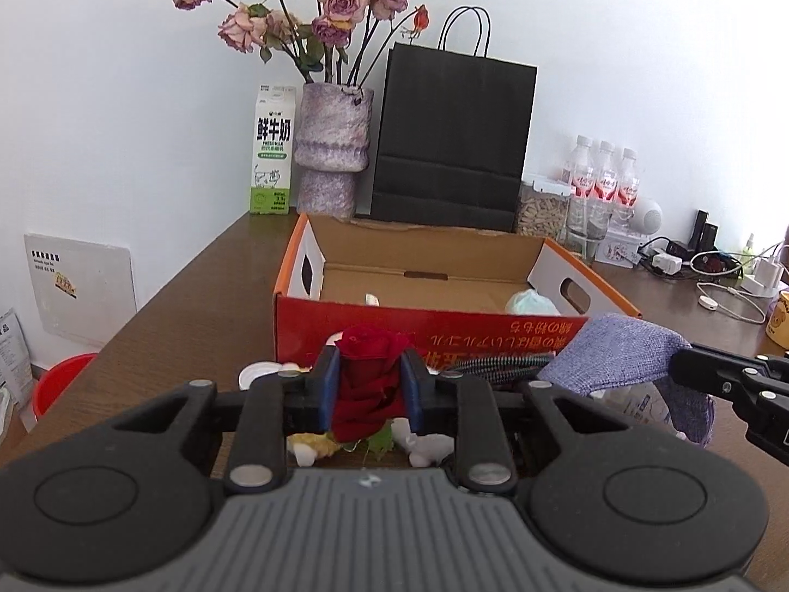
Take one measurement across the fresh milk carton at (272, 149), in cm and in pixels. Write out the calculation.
True span ≈ 7.0 cm
Opposite edges: (253, 148), (292, 151)
Span in pixels = sqrt((292 - 253)^2 + (151 - 148)^2) = 39 px
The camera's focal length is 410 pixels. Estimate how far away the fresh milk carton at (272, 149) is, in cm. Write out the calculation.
Depth = focal length * true span / span in pixels = 410 * 7.0 / 39 = 73.6 cm
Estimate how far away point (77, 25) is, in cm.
68.6
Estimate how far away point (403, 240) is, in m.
0.527
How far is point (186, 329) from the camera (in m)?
0.360
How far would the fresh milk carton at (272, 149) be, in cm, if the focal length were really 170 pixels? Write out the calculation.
Depth = focal length * true span / span in pixels = 170 * 7.0 / 39 = 30.5 cm
